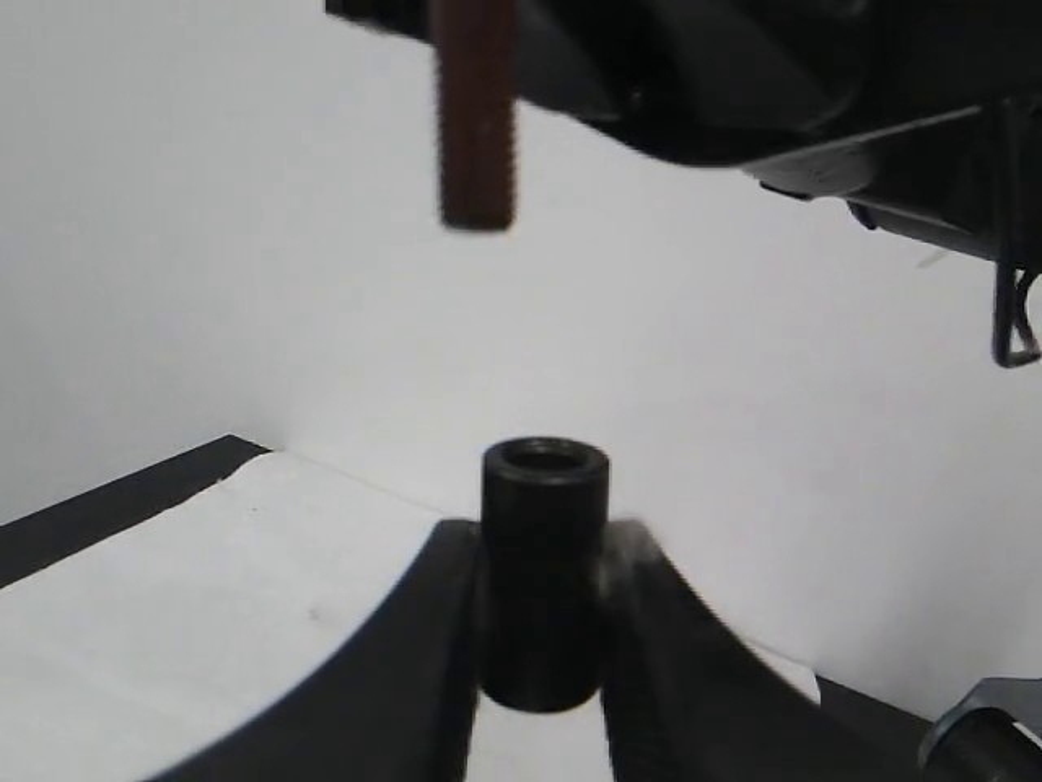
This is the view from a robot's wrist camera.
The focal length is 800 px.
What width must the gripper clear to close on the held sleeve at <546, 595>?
around 0.014 m
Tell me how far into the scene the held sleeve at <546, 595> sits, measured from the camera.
around 0.101 m
